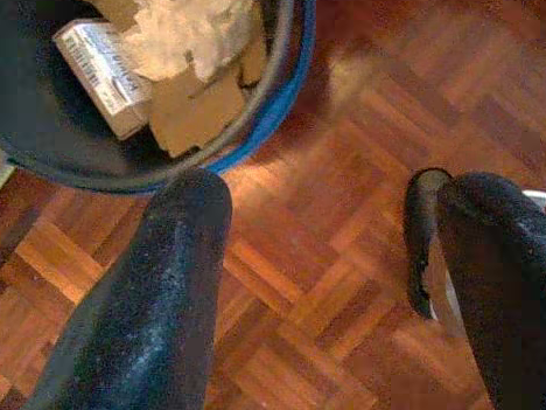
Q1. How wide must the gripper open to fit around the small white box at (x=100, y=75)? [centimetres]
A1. Around 5.1 centimetres

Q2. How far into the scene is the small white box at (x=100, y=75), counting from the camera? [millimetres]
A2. Around 463 millimetres

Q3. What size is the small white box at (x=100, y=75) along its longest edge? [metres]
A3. Around 0.120 metres

